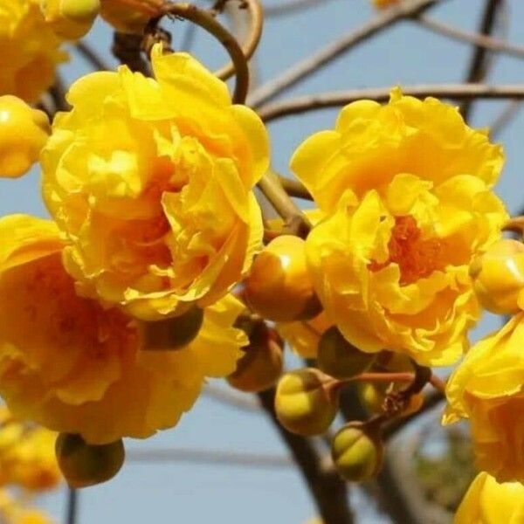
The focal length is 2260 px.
- What depth does the camera see the green flower bud at (87, 460) at, in mm? Digits only.
= 837
- Figure out the length of the green flower bud at (87, 460). Give it in mm. Digits only.
= 24
- How broad is the round bud at (282, 282), in mm? Digits only.
= 30
- the green bud cap at (306, 402), width
Give it in mm. Digits only.
= 24
- Is the yellow flower at (157, 184)'s width bigger than 200 millimeters?
= No
